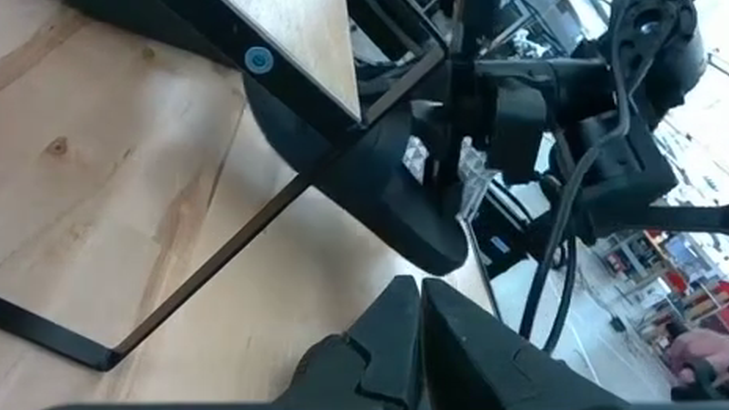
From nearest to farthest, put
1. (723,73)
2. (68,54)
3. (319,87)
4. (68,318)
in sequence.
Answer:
1. (319,87)
2. (68,318)
3. (68,54)
4. (723,73)

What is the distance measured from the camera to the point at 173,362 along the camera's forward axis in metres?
0.23

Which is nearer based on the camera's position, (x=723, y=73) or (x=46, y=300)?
(x=46, y=300)

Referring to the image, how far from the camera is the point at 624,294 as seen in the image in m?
3.68

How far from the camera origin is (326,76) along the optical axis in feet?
0.53

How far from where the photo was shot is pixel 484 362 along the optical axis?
6.7 centimetres

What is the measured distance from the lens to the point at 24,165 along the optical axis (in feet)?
0.77

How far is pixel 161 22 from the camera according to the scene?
1.208 feet

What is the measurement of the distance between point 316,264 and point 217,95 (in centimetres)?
15.8

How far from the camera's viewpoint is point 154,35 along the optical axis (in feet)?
1.24

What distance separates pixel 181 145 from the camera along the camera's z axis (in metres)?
0.33

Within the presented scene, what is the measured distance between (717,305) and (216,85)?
3878 mm

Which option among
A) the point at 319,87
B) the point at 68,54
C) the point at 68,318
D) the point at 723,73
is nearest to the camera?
the point at 319,87

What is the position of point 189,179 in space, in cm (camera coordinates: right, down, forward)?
(-10.8, -1.5, 31.6)

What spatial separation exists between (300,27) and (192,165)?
19.2cm

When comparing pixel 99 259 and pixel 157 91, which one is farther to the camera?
pixel 157 91

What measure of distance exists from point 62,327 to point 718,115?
417.1 centimetres

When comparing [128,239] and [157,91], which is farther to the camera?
[157,91]

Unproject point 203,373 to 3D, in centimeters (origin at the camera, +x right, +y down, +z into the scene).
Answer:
(-7.6, 8.0, 24.1)

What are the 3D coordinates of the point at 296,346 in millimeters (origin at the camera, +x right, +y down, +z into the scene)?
(-40, 83, 300)

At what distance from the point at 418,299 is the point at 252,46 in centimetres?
9.0

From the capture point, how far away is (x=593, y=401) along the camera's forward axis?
0.06 metres

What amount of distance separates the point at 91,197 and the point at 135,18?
165 millimetres
